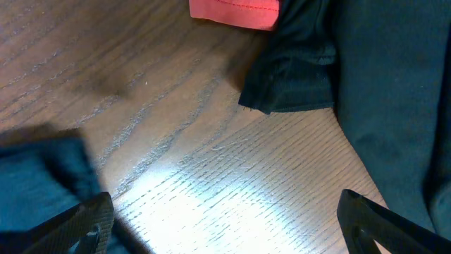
remaining TCP advance to the dark garment located at (390, 32): 0.084 metres
the dark garment located at (390, 32) lateral displacement from the fingertips: right by 0.106 metres
Vertical direction from the gripper's centerline to the dark garment located at (390, 32) in wrist view: up
tool-frame planar end effector move to the coral-red garment located at (252, 14): right by 0.018 metres, then up by 0.075 metres
